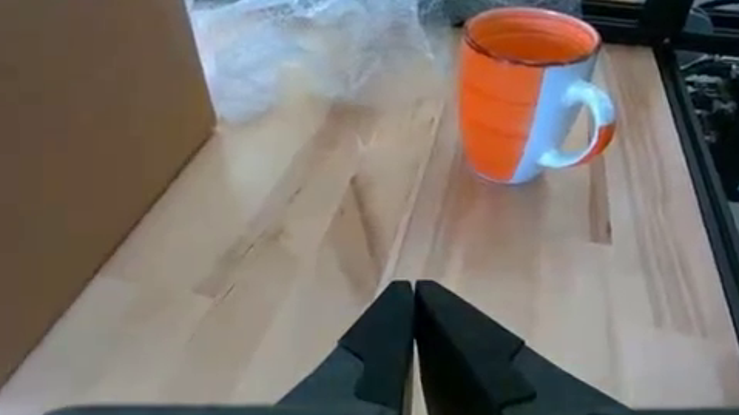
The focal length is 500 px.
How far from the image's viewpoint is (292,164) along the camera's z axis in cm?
42.0

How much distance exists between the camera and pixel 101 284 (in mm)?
320

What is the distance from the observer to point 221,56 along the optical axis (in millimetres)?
538

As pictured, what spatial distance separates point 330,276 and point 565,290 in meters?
0.16

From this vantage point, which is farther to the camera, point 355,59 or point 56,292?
point 355,59

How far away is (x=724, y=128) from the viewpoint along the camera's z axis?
0.57 meters

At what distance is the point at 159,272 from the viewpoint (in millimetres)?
329

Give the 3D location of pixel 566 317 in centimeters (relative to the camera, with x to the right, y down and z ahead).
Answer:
(12.4, 6.9, 31.4)

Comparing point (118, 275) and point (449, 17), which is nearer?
point (118, 275)

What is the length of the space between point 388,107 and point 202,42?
22.8 cm

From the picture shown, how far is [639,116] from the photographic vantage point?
48.3 cm

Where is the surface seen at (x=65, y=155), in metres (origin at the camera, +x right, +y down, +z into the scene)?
(-0.180, -0.031, 0.293)

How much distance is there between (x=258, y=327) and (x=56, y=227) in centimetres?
13.4

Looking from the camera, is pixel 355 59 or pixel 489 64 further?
pixel 355 59

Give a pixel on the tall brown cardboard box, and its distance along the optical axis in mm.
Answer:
(17, 133), 260 mm

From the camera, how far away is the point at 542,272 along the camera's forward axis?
0.34m

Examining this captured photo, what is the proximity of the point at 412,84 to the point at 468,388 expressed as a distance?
0.48 metres

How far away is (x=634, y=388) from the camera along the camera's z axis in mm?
278
